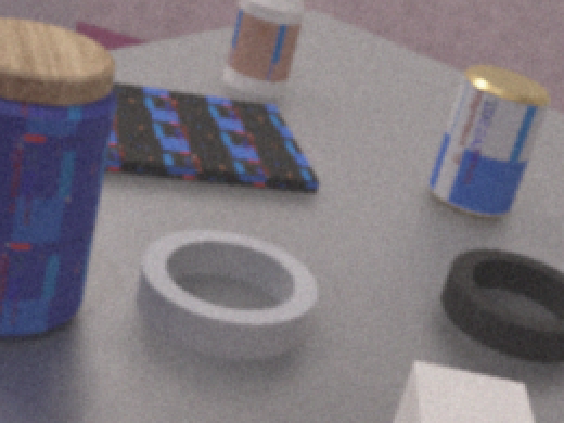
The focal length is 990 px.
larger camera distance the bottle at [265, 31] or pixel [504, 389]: bottle at [265, 31]
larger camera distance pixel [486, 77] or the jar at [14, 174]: pixel [486, 77]
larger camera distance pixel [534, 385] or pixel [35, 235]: pixel [534, 385]
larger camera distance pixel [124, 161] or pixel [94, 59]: pixel [124, 161]
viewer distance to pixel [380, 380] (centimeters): 56.9
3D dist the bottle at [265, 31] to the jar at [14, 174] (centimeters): 46.5
